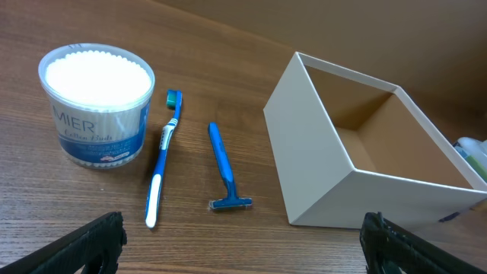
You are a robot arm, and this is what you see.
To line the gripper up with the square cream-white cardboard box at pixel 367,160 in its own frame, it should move 19.5 centimetres right and 13.3 centimetres down.
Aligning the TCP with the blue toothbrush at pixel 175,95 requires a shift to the left.
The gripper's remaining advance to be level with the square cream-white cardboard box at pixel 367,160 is 26.7 centimetres.
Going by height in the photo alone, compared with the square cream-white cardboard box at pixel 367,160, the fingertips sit lower.
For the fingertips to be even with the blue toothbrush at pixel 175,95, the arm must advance 24.0 centimetres.
